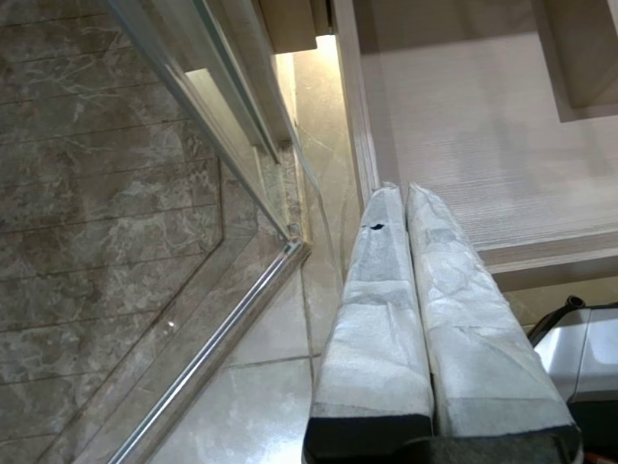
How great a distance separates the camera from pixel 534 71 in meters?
0.543

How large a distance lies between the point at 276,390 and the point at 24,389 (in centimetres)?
34.0

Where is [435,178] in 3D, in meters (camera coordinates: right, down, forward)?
(0.137, -0.057, 0.526)

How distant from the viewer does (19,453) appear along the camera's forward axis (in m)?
0.694

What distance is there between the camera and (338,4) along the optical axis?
0.448 metres

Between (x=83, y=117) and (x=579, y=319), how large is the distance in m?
0.770

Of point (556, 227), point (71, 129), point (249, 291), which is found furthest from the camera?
point (71, 129)

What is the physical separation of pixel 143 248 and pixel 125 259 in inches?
1.13

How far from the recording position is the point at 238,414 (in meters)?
0.709

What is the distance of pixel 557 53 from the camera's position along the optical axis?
536mm

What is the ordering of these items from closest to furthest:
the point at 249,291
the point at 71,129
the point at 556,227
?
the point at 556,227, the point at 249,291, the point at 71,129

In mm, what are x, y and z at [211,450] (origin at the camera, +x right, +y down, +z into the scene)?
(-134, 306, 700)

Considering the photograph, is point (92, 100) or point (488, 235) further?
point (92, 100)

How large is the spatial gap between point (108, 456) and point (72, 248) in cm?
29.6

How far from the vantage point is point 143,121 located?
0.809 meters

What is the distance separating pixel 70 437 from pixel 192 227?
1.057 feet

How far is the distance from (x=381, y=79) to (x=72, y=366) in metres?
0.566

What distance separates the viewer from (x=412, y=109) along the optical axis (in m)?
0.545

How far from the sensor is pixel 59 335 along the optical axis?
2.385 ft

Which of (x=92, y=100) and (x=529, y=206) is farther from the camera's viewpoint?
(x=92, y=100)

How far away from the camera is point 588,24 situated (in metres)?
0.466

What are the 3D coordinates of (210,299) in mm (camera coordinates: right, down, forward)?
(-140, 98, 721)

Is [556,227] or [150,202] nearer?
[556,227]
